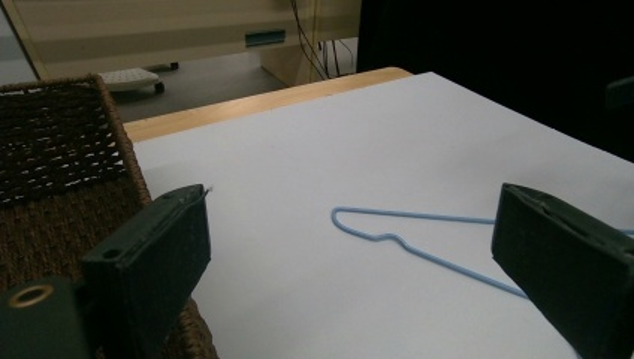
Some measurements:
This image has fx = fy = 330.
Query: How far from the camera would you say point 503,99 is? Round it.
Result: 36 inches
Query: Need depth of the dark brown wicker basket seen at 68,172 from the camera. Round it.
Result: 13 inches
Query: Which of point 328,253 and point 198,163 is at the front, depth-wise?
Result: point 328,253
